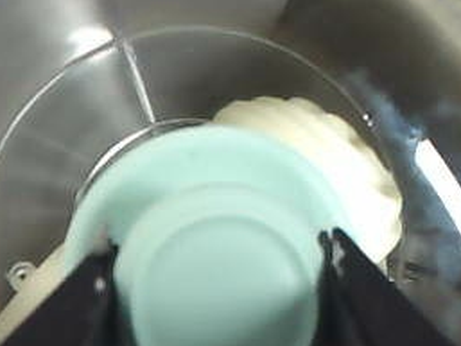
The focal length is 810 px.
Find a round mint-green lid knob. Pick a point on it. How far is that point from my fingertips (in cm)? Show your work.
Where the fingertips would meet: pixel (228, 262), depth ≈ 12.3 cm
Round mint-green lid knob: pixel (217, 264), depth ≈ 10.7 cm
Ahead = object depth - fingertip depth = 10.7 - 12.3 = -1.6 cm
Right of the fingertips ≈ -0.1 cm
Down from the fingertips ≈ -0.4 cm
Total distance = √(ahead² + right² + down²) = √((-1.6)² + (-0.1)² + (-0.4)²) = 1.7 cm
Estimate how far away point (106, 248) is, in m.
0.12
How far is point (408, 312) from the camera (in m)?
0.10
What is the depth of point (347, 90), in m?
0.18
